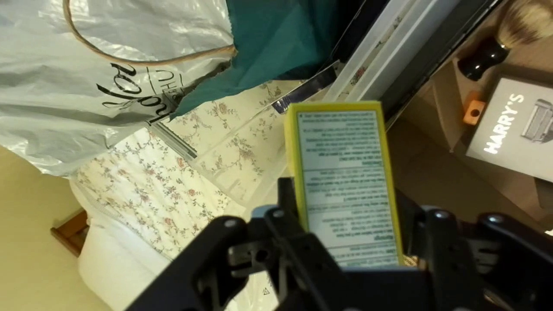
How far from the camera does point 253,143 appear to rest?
2.168 feet

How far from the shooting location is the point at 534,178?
444 mm

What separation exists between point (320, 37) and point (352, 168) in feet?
0.804

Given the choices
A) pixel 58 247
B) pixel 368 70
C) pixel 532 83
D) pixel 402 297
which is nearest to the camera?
pixel 402 297

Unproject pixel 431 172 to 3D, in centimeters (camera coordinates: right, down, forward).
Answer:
(22.7, 2.2, 46.7)

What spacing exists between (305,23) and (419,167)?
0.283 m

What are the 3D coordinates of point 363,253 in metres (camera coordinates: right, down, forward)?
(0.037, 0.042, 0.137)

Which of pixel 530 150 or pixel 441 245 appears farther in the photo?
pixel 530 150

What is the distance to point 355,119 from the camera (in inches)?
6.06

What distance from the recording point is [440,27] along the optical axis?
32.3cm

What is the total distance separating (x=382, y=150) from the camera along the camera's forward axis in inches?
5.94

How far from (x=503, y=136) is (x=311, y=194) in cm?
39.9

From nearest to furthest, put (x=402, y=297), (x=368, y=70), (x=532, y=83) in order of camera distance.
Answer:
(x=402, y=297) < (x=368, y=70) < (x=532, y=83)

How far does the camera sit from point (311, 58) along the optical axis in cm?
35.0

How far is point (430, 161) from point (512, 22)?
20.1 cm

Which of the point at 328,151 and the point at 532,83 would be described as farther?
the point at 532,83

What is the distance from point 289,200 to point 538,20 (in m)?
0.386

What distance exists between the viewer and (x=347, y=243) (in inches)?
5.41

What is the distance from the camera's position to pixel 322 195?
14.2 cm

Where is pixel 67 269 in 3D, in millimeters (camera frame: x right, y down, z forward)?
(-807, 432, 1215)

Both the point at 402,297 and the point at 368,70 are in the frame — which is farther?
the point at 368,70

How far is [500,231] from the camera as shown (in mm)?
111

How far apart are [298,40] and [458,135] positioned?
0.271m
